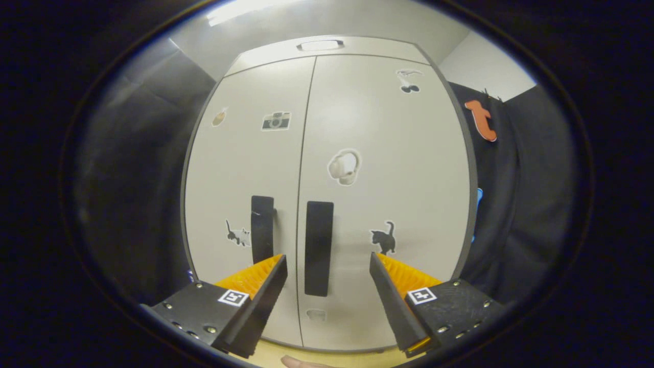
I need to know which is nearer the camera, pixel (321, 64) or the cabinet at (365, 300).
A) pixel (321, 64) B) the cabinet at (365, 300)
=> B) the cabinet at (365, 300)
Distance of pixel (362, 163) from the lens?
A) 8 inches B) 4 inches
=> A) 8 inches
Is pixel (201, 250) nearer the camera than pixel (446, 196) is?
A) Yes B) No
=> B) No
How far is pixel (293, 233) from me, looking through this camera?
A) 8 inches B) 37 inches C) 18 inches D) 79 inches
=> A) 8 inches
